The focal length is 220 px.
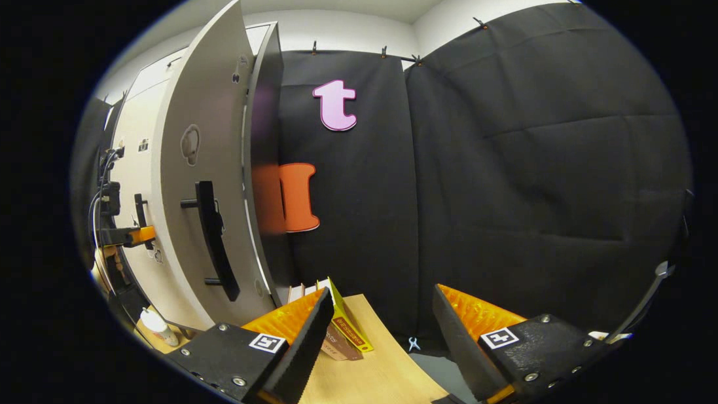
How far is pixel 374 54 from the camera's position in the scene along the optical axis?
1.233ft

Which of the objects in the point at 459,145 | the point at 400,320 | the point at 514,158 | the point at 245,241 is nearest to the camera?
the point at 245,241

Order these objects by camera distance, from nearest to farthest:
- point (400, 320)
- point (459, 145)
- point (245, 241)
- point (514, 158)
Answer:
point (245, 241) → point (514, 158) → point (459, 145) → point (400, 320)

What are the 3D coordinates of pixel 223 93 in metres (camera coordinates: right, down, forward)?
(-0.097, -0.083, 0.105)

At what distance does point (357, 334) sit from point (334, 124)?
382mm

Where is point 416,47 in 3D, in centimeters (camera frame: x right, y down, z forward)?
(23.3, -77.0, 65.7)

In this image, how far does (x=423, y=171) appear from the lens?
410 mm

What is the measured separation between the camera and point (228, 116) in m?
0.12

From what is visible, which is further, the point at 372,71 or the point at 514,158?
the point at 372,71

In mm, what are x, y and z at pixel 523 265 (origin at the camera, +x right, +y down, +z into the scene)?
(228, 106, 215)

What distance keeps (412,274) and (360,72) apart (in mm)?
517

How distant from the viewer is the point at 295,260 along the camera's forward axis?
0.38 metres

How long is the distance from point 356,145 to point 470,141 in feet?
0.68

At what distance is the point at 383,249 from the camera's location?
414mm

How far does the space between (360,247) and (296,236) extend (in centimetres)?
12.5

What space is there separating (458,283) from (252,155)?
398 millimetres

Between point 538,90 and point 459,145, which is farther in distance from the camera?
point 459,145

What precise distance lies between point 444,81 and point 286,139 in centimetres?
32.6

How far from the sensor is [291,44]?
1.176ft

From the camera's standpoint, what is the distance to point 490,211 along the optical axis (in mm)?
273

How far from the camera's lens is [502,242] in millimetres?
253

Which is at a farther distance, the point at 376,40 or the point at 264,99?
the point at 376,40

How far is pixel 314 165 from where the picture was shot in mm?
367
